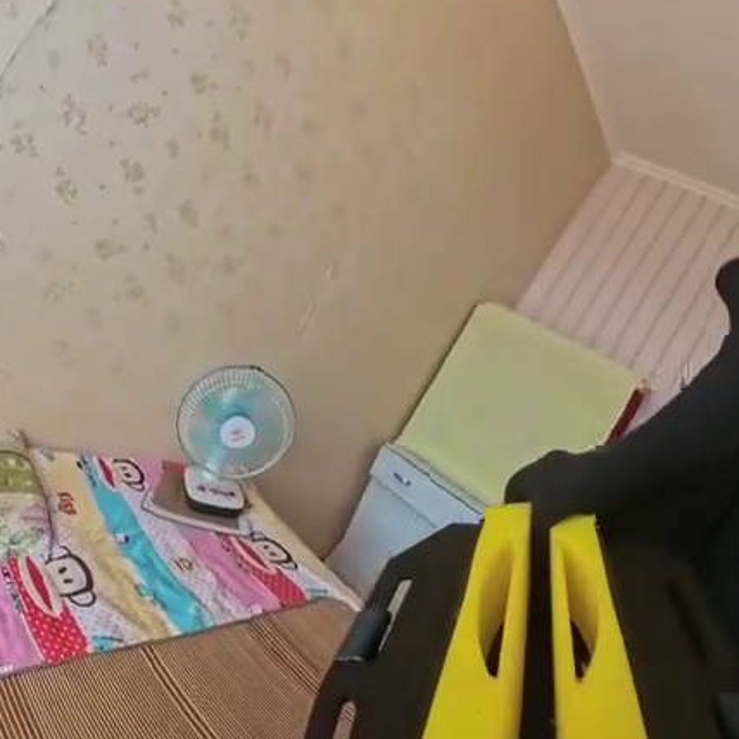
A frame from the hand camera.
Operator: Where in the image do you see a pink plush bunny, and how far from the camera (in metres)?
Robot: I can't spot any pink plush bunny.
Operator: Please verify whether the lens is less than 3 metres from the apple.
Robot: I'd need a view that shows the apple, and this one doesn't.
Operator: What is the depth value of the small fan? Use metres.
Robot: 1.44 metres
